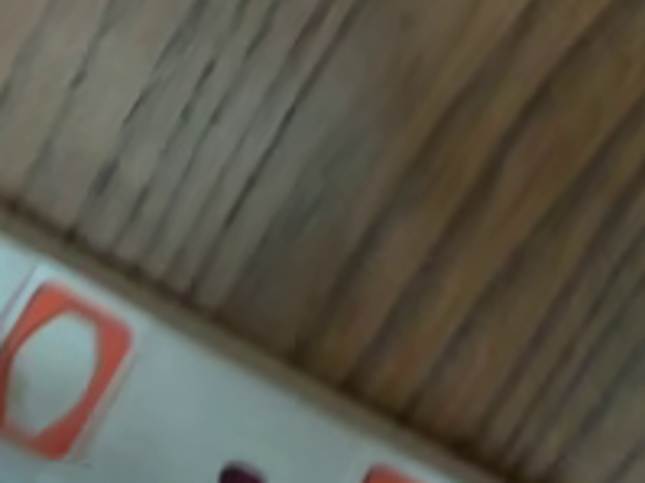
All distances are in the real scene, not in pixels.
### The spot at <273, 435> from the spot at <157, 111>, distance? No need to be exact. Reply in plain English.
The estimated distance from the spot at <157, 111> to the spot at <273, 435> is 55 mm.

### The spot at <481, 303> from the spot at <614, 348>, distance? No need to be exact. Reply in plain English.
The estimated distance from the spot at <614, 348> to the spot at <481, 303> is 22 mm.

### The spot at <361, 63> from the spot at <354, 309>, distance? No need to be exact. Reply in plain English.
The estimated distance from the spot at <354, 309> to the spot at <361, 63> is 39 mm.

